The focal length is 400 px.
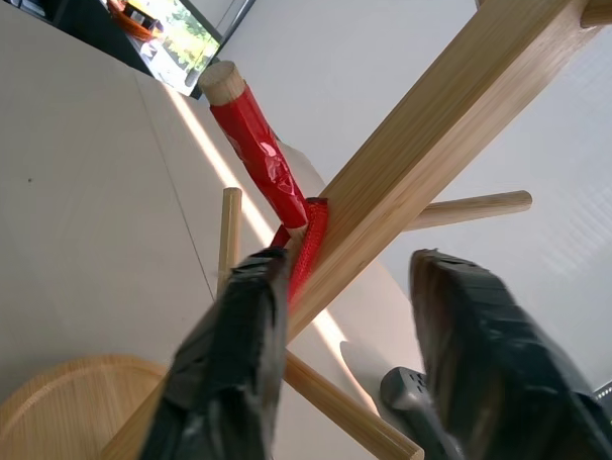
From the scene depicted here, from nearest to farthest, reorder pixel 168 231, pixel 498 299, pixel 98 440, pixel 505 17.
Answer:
1. pixel 498 299
2. pixel 505 17
3. pixel 98 440
4. pixel 168 231

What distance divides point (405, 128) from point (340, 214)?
3.1cm

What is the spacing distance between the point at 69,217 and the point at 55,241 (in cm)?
2.8

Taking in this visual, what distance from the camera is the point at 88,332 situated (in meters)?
0.230

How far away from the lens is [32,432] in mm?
172

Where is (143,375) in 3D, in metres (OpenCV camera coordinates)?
(-0.091, 0.081, 0.222)

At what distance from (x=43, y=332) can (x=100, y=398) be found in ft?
0.167

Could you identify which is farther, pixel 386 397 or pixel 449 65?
pixel 386 397

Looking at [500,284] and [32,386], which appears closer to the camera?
[500,284]

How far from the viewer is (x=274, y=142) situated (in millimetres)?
97

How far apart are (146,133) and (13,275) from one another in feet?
0.885

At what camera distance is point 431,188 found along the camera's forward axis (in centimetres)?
11.8

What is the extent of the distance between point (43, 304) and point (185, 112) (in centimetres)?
43.3

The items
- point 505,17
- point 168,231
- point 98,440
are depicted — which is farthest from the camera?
point 168,231

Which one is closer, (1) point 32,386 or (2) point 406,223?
(2) point 406,223

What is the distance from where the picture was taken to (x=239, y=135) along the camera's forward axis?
0.294 feet

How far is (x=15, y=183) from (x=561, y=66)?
1.043 ft

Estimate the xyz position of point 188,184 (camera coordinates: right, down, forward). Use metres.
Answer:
(-0.130, -0.050, 0.439)

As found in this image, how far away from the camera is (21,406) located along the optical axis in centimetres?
17.6

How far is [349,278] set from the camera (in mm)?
133

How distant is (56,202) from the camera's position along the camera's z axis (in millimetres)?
285

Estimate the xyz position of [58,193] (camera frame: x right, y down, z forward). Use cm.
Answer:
(-18.4, -2.7, 29.3)

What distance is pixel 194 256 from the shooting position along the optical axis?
1.154 feet
